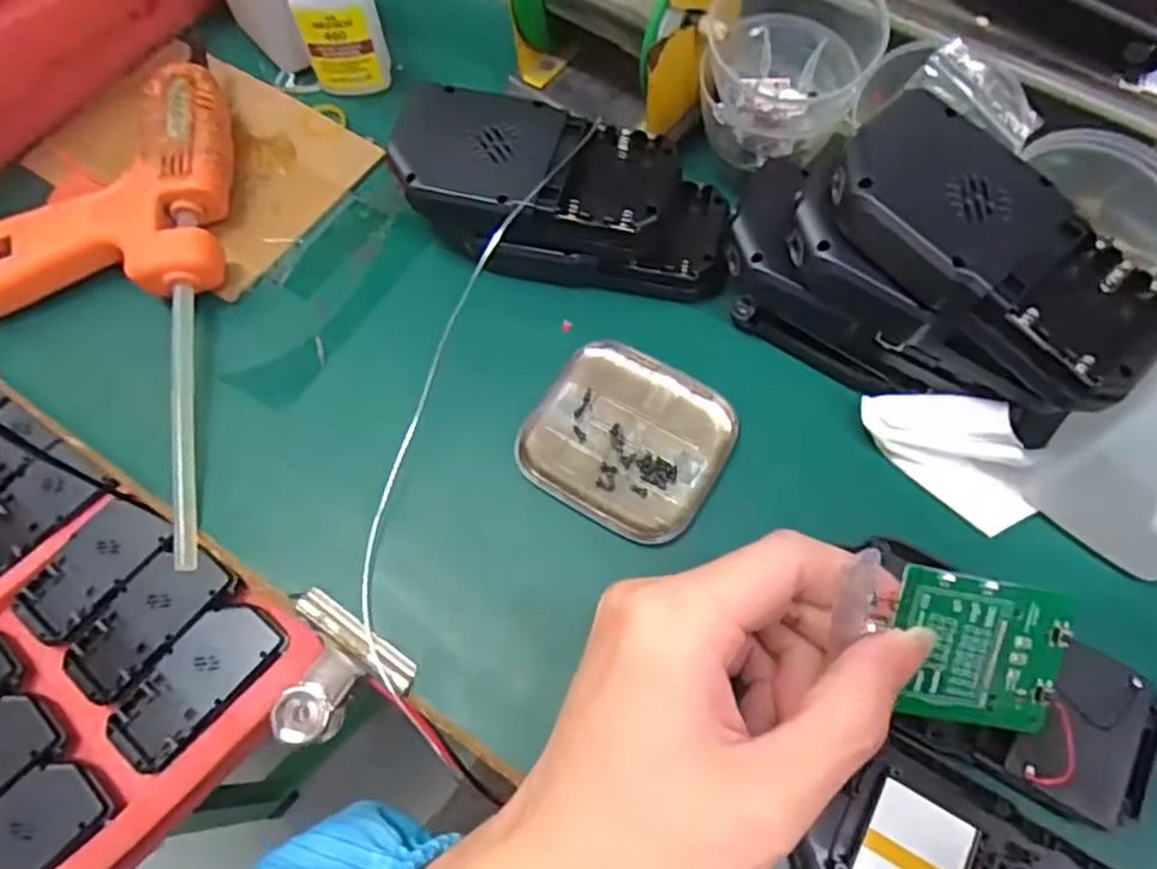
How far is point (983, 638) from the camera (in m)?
0.21
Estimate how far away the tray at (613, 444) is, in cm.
28.3
